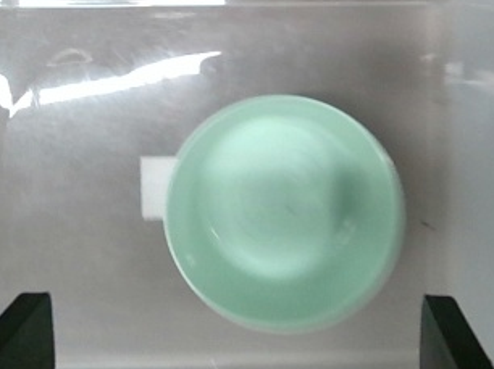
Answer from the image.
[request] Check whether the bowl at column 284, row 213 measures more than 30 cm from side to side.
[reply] Nope
